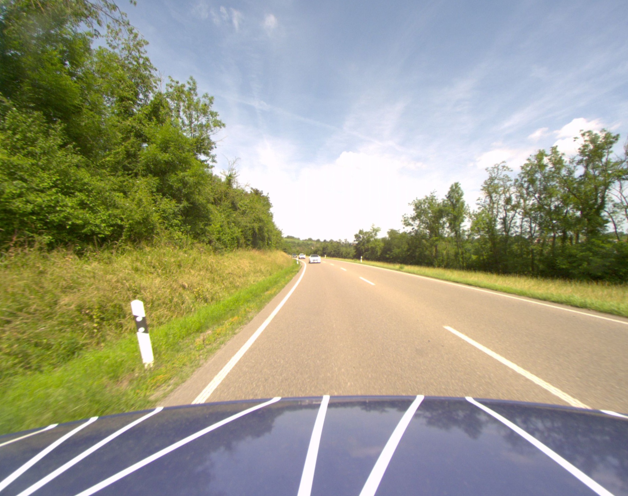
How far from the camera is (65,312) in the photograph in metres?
5.49

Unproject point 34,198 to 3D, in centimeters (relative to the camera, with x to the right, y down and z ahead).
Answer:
(-660, -115, 697)

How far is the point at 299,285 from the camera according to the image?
14.6 metres

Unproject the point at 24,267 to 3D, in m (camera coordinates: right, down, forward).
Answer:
(-6.05, 0.43, 6.14)

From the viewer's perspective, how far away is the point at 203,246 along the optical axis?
50.7ft

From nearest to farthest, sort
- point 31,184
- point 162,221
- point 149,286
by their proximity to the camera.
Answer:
point 31,184 < point 149,286 < point 162,221

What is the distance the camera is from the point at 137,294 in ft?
24.8

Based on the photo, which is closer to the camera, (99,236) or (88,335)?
(88,335)

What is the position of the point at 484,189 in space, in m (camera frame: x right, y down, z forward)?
(25.61, -8.65, 40.74)

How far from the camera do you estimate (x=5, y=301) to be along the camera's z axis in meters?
4.65

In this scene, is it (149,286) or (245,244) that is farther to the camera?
(245,244)

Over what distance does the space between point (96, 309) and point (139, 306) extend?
1524 millimetres

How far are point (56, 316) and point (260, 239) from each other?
2848 cm

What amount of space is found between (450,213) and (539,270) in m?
23.5

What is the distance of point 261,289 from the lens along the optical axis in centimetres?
1297

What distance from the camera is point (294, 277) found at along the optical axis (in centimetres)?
2005

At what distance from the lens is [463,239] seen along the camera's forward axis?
47020 mm

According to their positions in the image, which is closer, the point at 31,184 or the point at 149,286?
the point at 31,184

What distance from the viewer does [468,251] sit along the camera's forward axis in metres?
46.7

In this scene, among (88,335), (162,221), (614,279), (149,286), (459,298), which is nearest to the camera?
(88,335)

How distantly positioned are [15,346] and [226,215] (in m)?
17.6

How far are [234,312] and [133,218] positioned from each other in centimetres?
541

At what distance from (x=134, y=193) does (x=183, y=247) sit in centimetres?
344
